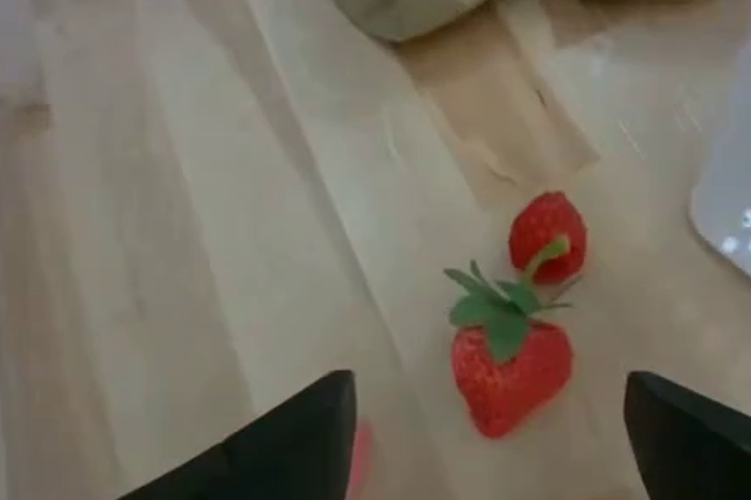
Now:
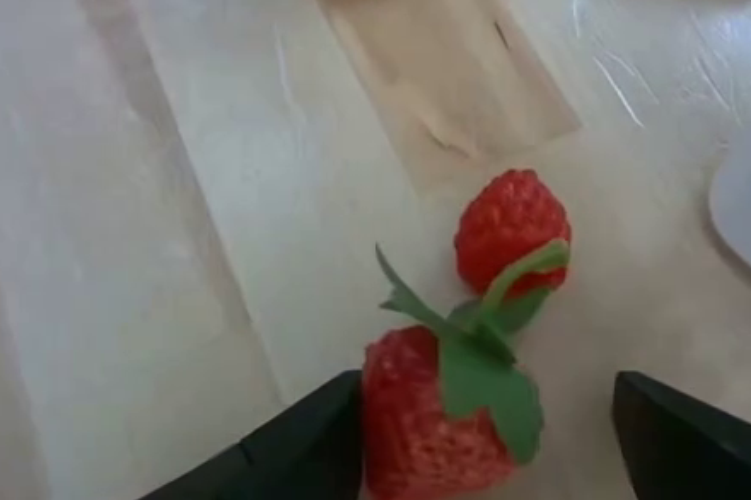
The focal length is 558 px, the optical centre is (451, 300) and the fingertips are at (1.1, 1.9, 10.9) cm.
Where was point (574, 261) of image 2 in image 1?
[593, 253]
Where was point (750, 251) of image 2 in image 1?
[717, 241]
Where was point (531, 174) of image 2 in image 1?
[560, 194]
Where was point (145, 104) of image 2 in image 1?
[298, 157]
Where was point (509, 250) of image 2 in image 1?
[543, 243]
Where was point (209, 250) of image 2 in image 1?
[345, 255]
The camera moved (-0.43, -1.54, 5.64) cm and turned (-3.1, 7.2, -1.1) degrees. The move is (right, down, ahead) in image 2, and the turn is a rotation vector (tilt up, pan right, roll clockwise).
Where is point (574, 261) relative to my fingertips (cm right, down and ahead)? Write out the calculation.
Match in image 1: (593, 253)
Lens distortion: small
Corrected for the turn = (593, 253) rotated by (3.1, -7.2, 1.1) degrees = (522, 226)
Shift in x = 522 - 574 = -52 px
Pixels from centre = 522 - 451 = 71 px
Depth = (focal length * move right - pixels from centre * move ahead) / shift = (558 * (-0.43) - 71 * 5.64) / (-52) = (-239.94 - 400.44) / (-52) = -640.38 / (-52) = 12.3 cm
Right of the camera = (x - centre x) * depth / focal length = (574 - 451) * 12.3 / 558 = 2.7 cm
Down from the camera = (y - centre y) * depth / focal length = (261 - 300) * 12.3 / 558 = -0.9 cm
From the fingertips = (right, down, depth) - fingertips = (2.7, -0.9, 12.3) - (1.1, 1.9, 10.9) = (1.6, -2.8, 1.4) cm
Would closing now pinch that exact spot? no
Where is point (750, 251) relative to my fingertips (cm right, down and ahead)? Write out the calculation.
Match in image 1: (717, 241)
Lens distortion: small
Corrected for the turn = (717, 241) rotated by (3.1, -7.2, 1.1) degrees = (638, 218)
Shift in x = 638 - 750 = -112 px
Pixels from centre = 638 - 451 = 187 px
Depth = (focal length * move right - pixels from centre * move ahead) / shift = (558 * (-0.43) - 187 * 5.64) / (-112) = (-239.94 - 1054.68) / (-112) = -1294.62 / (-112) = 11.6 cm
Right of the camera = (x - centre x) * depth / focal length = (750 - 451) * 11.6 / 558 = 6.2 cm
Down from the camera = (y - centre y) * depth / focal length = (251 - 300) * 11.6 / 558 = -1.0 cm
From the fingertips = (right, down, depth) - fingertips = (6.2, -1.0, 11.6) - (1.1, 1.9, 10.9) = (5.1, -2.9, 0.7) cm
Would closing now pinch that exact spot? no
